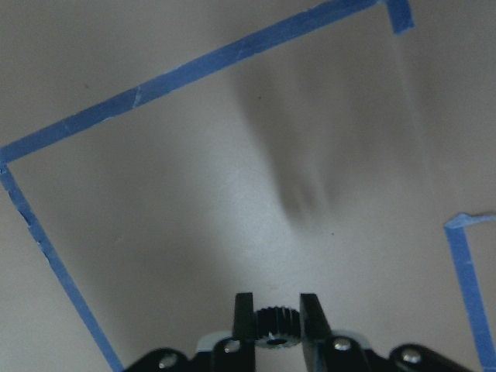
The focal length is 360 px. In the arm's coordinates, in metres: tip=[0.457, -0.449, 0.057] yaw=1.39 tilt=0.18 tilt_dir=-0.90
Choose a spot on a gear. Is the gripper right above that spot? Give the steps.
Gear: pixel (277, 323)
Spot straight below the gripper: (276, 315)
Offset right in the image ≈ 0.002 m
Offset up in the image ≈ 0.007 m, after correcting for the viewing angle (in raw pixels, the point is below the landing spot)
Image right, in the arm's axes = (cos(yaw), sin(yaw)) = (cos(1.39), sin(1.39)) = (0.180, 0.984)
Image up, in the arm's axes = (-sin(yaw), cos(yaw)) = (-0.984, 0.180)
Move = offset right × image right + offset up × image up = 0.002 × (0.180, 0.984) + 0.007 × (-0.984, 0.180) = (-0.007, 0.003) m
Target = tip + move = (0.457, -0.449) + (-0.007, 0.003) = (0.450, -0.446) m
Distance to move = √((-0.007)² + 0.003²) = 0.008 m
Lined up (within 0.02 m)? 0.008 < 0.02, so yes
